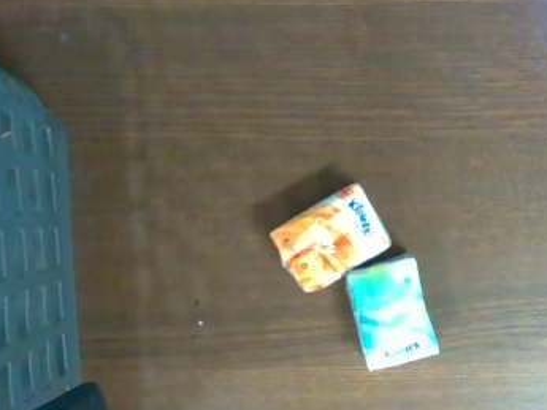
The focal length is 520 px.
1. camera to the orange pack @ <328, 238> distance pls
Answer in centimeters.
37.2 centimeters from the camera.
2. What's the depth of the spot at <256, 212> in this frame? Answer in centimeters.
About 40.5 centimeters from the camera.
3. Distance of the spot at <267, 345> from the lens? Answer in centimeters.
It's about 40.2 centimeters away.
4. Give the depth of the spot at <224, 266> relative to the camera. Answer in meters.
That's 0.408 meters.
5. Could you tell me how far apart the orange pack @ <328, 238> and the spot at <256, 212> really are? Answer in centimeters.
Close to 6.5 centimeters.
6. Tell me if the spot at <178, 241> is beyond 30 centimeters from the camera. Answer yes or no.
Yes
